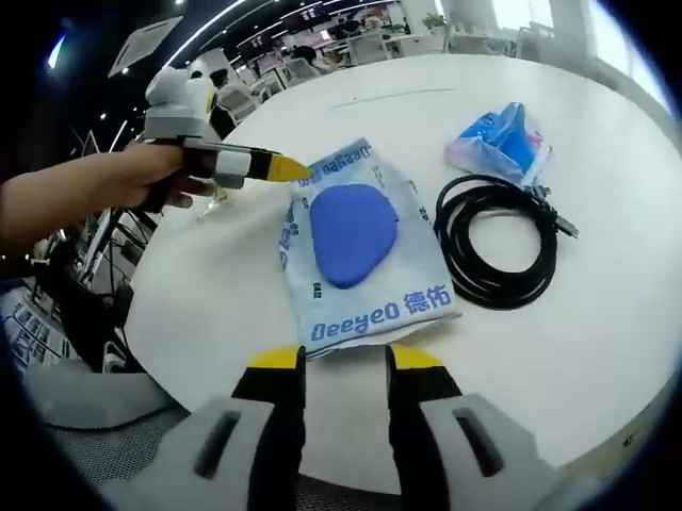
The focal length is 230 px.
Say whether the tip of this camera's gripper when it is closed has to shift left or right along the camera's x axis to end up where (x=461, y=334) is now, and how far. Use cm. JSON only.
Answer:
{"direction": "right", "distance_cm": 6.1}

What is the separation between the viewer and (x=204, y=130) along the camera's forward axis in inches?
6.16

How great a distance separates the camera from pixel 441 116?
0.273 meters

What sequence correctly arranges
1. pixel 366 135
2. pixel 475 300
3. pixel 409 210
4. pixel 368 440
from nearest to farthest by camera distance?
pixel 368 440, pixel 475 300, pixel 409 210, pixel 366 135

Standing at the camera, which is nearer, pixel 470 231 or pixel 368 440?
pixel 368 440

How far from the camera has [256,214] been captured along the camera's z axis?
0.887 ft

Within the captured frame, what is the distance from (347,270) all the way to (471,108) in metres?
0.339

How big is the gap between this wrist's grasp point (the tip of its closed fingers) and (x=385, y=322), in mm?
18

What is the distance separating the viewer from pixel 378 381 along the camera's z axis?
12.1 cm

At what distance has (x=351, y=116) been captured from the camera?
0.362 m

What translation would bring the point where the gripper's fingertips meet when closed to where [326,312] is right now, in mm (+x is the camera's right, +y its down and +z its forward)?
(-24, -13, 24)

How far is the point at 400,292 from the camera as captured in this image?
0.138 metres

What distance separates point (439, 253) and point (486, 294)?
1.68 inches

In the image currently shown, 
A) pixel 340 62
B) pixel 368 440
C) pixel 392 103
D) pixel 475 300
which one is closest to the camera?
pixel 368 440

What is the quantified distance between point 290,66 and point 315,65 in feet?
1.093

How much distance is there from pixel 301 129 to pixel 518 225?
41.5cm

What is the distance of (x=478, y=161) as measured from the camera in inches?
6.82

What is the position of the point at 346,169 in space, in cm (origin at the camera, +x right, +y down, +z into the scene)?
(0.2, -8.9, 23.6)

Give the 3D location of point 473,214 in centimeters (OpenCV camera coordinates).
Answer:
(10.3, -2.9, 15.8)

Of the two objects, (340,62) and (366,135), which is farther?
(340,62)

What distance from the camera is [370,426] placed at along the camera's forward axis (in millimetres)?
105

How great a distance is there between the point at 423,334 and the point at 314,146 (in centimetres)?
31.2

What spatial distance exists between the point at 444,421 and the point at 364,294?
10.4cm

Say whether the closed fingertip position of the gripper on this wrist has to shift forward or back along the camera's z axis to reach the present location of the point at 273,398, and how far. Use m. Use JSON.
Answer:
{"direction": "back", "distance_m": 0.065}

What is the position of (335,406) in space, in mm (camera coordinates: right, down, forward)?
(-6, 100, 119)

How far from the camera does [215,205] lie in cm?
33.9

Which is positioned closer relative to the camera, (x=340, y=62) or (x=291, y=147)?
(x=291, y=147)
